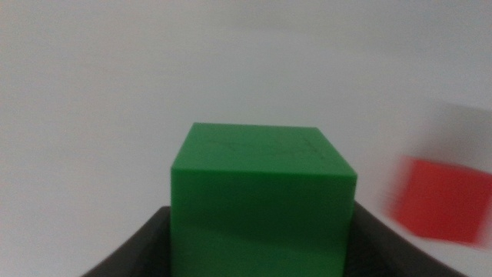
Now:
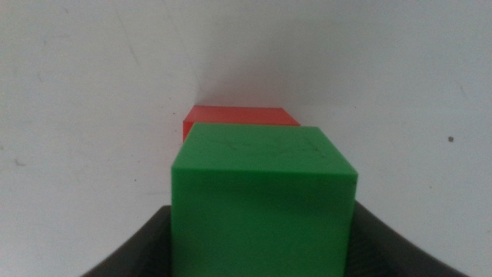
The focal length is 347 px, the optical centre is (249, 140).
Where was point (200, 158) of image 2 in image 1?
on the gripper
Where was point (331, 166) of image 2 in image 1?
on the gripper
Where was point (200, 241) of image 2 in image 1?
moved
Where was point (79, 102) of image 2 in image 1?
hidden
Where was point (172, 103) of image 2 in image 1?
[375, 143]
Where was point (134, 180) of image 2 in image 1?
hidden
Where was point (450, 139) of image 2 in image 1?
out of view
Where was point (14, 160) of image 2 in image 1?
hidden
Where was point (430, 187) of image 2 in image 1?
out of view
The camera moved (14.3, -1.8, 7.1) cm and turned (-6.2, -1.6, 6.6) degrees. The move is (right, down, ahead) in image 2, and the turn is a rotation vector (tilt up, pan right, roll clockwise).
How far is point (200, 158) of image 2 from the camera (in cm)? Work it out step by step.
Same point in image 1: it moves with the camera, so can't triangulate
Estimated depth ≈ 10.1 cm
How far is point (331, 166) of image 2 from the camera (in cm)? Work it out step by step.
Same point in image 1: it moves with the camera, so can't triangulate
Estimated depth ≈ 10.2 cm
